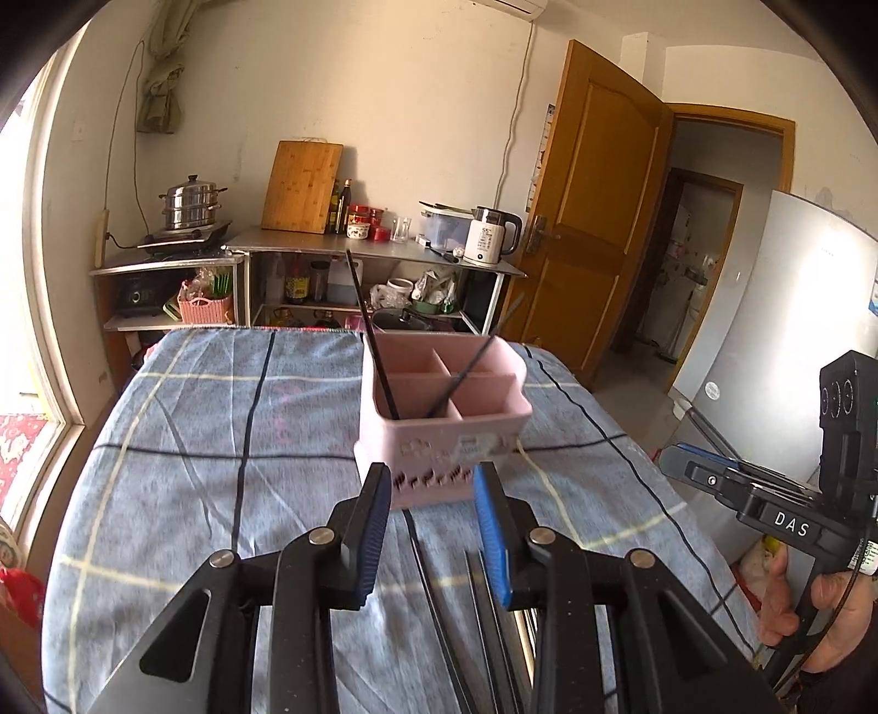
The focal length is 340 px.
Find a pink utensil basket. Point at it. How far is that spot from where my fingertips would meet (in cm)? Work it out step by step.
Where the fingertips would meet: at (434, 472), depth ≈ 13.1 cm
Pink utensil basket: at (431, 457), depth ≈ 29.3 cm
Forward = object depth - fingertip depth = 29.3 - 13.1 = 16.2 cm
Right of the fingertips ≈ -0.3 cm
Down from the fingertips ≈ 2.9 cm
Straight-line distance = sqrt(forward^2 + right^2 + down^2) = sqrt(16.2^2 + (-0.3)^2 + 2.9^2) = 16.5 cm
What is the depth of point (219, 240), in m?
1.10
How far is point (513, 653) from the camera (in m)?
0.20
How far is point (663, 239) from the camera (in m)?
2.49
